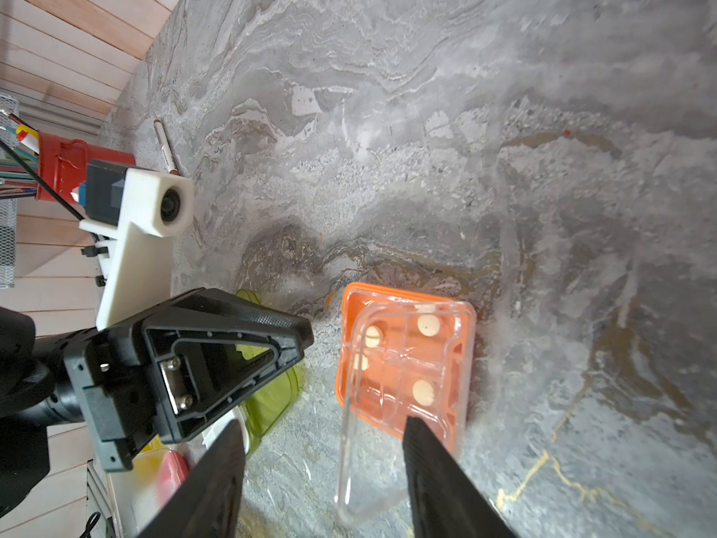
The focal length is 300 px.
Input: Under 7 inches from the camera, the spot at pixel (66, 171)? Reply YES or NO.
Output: NO
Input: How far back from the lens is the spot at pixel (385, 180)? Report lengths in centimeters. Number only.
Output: 17.7
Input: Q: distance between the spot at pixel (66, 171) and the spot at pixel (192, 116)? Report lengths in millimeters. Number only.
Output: 227
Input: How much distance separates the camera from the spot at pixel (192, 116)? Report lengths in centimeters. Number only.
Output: 33.0
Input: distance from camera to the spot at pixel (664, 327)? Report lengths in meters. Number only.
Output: 0.113
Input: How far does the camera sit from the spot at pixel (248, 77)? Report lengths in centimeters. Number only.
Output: 26.2
